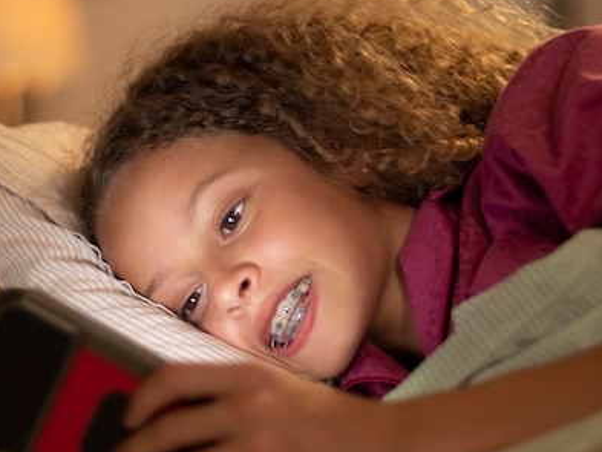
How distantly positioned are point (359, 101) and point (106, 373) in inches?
20.8

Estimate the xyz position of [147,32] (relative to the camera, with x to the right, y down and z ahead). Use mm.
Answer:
(-335, -422, 2432)

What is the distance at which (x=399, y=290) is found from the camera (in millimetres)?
972

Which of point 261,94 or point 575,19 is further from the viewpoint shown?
point 575,19

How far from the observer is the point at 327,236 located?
896 millimetres

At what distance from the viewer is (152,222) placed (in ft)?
3.02

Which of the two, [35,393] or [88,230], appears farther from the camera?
[88,230]

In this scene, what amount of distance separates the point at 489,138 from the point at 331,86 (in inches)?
9.0

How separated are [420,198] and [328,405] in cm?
48

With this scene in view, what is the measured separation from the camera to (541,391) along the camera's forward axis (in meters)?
0.58

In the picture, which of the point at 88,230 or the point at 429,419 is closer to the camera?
the point at 429,419

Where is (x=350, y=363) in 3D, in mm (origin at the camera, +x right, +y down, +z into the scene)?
(41, 116, 934)

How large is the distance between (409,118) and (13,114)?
1.67m

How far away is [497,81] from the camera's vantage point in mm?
1070

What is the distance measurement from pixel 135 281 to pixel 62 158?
11.1 inches

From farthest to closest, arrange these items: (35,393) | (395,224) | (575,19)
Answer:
(575,19)
(395,224)
(35,393)

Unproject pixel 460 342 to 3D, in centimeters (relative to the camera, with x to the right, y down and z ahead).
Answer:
(10, 7, 67)

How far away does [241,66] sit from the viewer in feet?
3.42

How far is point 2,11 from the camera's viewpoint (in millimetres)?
2370

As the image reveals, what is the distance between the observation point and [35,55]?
2.39 meters

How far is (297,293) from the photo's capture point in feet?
2.87

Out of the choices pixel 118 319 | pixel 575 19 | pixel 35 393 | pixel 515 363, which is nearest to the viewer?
pixel 35 393

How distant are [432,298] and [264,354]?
141mm
